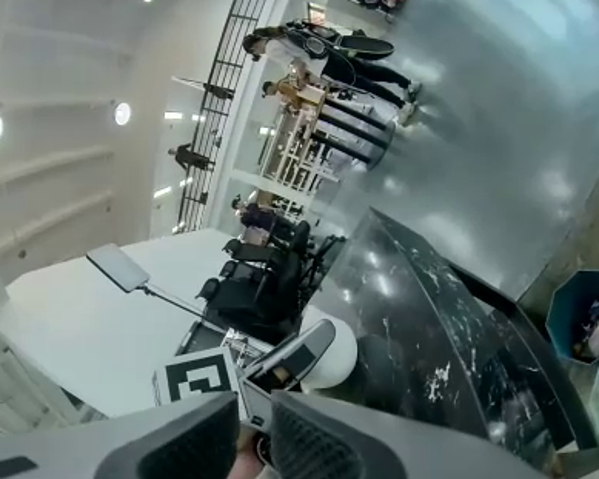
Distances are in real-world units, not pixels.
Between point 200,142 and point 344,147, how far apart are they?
4.80 meters

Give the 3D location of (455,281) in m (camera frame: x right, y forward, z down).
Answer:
(0.249, 0.348, 0.057)

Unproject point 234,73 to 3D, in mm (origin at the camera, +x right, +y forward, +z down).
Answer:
(-1391, 5177, -4189)

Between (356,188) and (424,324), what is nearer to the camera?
(424,324)

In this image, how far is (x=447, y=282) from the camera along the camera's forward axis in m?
0.32

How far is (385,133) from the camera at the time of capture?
8.238 ft

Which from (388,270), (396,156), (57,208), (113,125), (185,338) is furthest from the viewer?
(113,125)

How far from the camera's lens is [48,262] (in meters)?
3.79

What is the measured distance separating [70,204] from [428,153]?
7.43 metres

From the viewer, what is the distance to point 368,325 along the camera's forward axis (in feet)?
1.02

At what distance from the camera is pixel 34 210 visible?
3.34 meters

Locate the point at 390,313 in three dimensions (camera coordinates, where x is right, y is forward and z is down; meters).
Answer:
(0.115, 0.279, 0.088)

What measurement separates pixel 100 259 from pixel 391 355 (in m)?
1.74

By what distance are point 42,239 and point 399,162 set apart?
716.7cm

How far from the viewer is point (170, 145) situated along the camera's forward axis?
585.1cm

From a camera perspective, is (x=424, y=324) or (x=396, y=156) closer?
(x=424, y=324)

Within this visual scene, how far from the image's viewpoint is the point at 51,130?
328.5 cm

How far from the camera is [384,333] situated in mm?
270

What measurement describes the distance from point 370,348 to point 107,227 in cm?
826.0

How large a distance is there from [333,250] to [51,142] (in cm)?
641.2

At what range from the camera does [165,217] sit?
6.66 m

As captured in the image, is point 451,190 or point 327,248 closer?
point 451,190

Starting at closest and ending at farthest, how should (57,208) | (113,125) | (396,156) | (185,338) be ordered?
1. (185,338)
2. (396,156)
3. (57,208)
4. (113,125)
